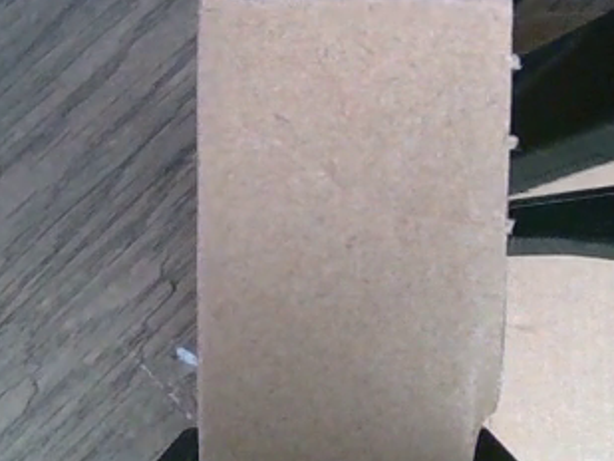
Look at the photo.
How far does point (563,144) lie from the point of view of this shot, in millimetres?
119 millimetres
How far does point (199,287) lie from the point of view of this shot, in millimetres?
75 millimetres
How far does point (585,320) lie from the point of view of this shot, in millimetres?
204 millimetres
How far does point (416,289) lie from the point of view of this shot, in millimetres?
74 millimetres
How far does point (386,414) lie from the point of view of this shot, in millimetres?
75 millimetres
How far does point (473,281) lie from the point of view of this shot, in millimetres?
74 millimetres
